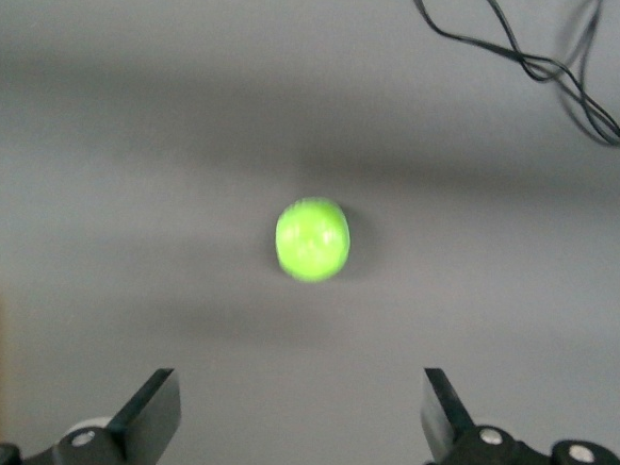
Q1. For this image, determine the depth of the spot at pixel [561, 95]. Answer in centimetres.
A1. 39.2 cm

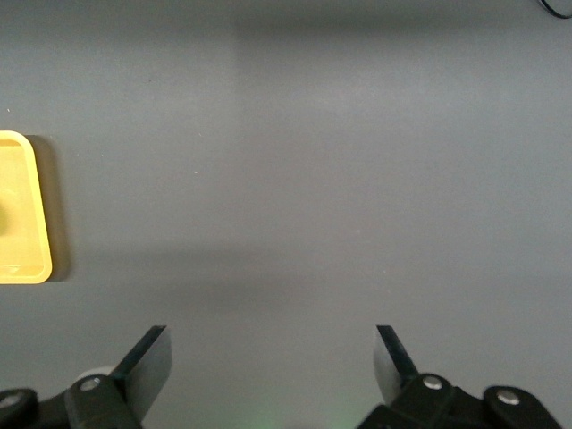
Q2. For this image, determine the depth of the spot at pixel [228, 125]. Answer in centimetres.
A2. 56.3 cm

